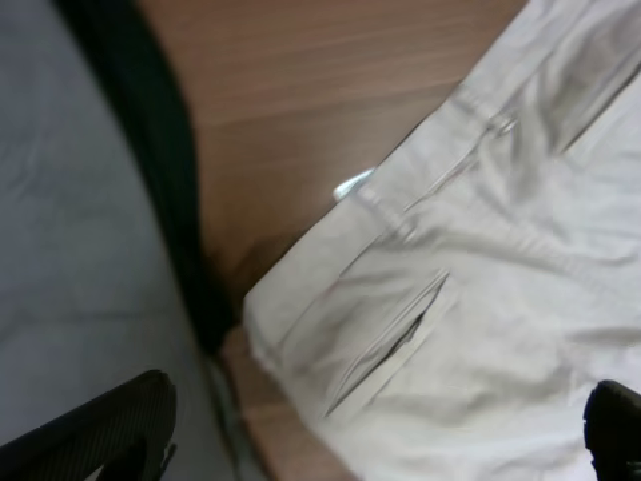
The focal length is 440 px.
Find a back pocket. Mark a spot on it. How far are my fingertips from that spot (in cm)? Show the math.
Where the fingertips would meet: at (379, 396), depth ≈ 9.5 cm
Back pocket: at (359, 332), depth ≈ 33.7 cm
Ahead = object depth - fingertip depth = 33.7 - 9.5 = 24.2 cm
Right of the fingertips ≈ -1.8 cm
Down from the fingertips ≈ 3.5 cm
Total distance = √(ahead² + right² + down²) = √(24.2² + (-1.8)² + 3.5²) = 24.5 cm
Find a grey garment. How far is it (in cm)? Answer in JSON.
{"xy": [71, 321], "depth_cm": 28.1}
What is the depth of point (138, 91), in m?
0.281
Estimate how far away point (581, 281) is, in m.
0.353
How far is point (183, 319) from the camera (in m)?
0.287
